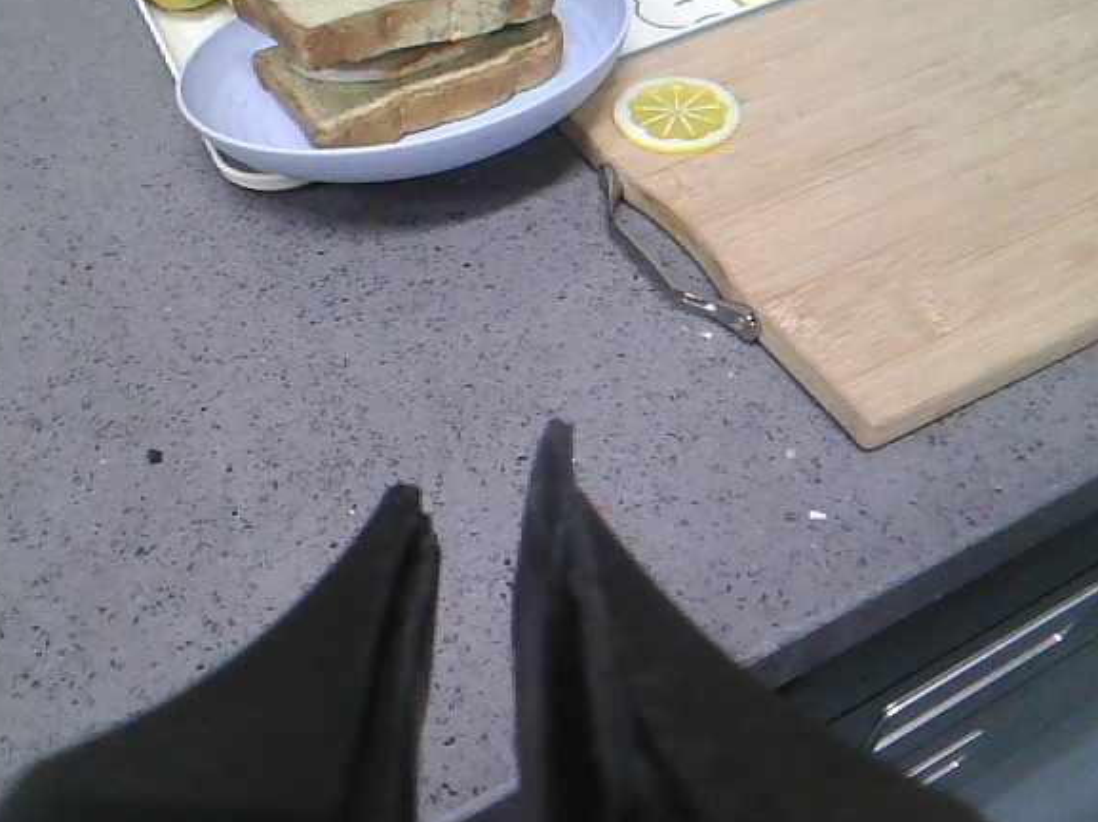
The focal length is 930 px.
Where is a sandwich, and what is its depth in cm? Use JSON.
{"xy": [400, 40], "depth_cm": 40.6}
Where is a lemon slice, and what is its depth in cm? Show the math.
Position in the image: (674, 115)
Opposite edges: (613, 115), (739, 115)
Apparent span = 739 − 613 = 126 px
True span ≈ 5.8 cm
Distance from the camera = focal length × true span / apparent span = 930 × 5.8 / 126 = 42.8 cm
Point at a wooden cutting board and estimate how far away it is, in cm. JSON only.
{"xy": [899, 206], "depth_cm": 38.8}
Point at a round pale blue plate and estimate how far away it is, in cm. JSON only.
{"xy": [221, 97], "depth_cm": 47.5}
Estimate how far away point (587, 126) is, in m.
0.442
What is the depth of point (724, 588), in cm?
30.0
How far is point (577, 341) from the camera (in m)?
0.375
